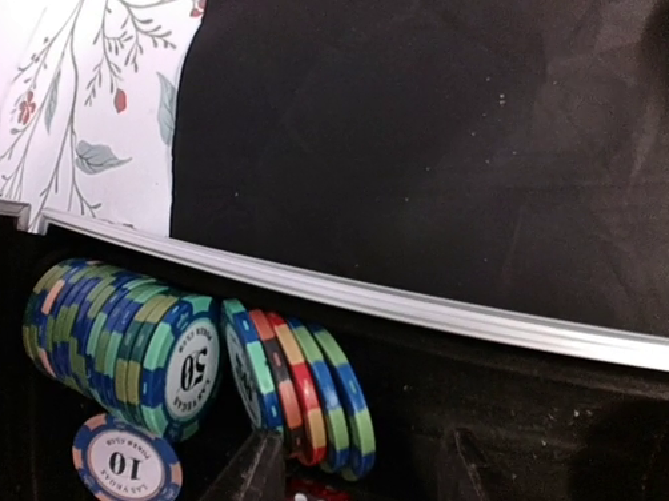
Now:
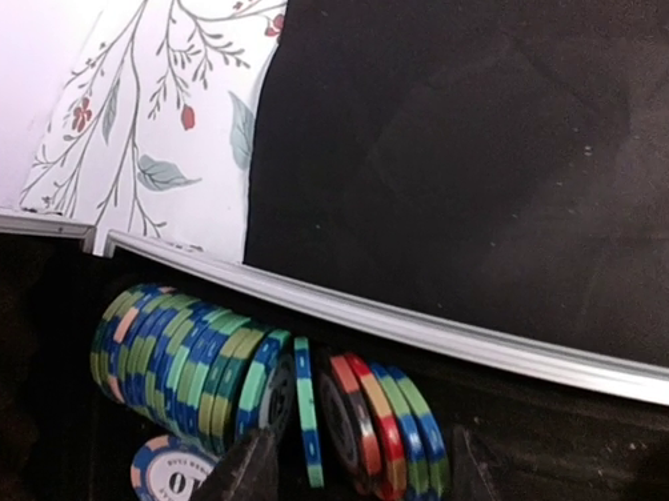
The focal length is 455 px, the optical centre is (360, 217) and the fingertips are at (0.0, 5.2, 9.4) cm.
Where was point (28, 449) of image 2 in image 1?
out of view
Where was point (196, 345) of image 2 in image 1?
[112, 313]
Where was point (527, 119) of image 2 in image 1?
[437, 72]
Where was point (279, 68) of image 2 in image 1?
[200, 45]
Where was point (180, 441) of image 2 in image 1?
[116, 419]
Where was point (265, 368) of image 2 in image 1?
[172, 329]
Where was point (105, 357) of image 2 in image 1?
[35, 330]
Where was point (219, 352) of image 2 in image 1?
[133, 318]
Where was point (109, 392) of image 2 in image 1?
[41, 366]
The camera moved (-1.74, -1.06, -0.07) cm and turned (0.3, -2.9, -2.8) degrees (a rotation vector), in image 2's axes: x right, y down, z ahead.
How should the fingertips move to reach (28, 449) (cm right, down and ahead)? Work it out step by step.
Match in image 1: out of view, so can't triangulate
Estimated depth ≈ 11.1 cm
Right of the camera ≈ -11.2 cm
Down from the camera ≈ 7.8 cm
Offset = (right, down, depth) − fingertips = (-11.2, 7.8, 11.1) − (0.0, 5.2, 9.4) = (-11.2, 2.6, 1.7) cm
Would closing now pinch that exact spot? no
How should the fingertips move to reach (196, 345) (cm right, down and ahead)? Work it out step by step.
Match in image 1: (112, 313)
Lens distortion: too large to triangulate
Estimated depth ≈ 10.4 cm
Right of the camera ≈ -4.0 cm
Down from the camera ≈ 3.2 cm
Offset = (right, down, depth) − fingertips = (-4.0, 3.2, 10.4) − (0.0, 5.2, 9.4) = (-4.0, -2.0, 1.0) cm
Would closing now pinch that exact spot? no
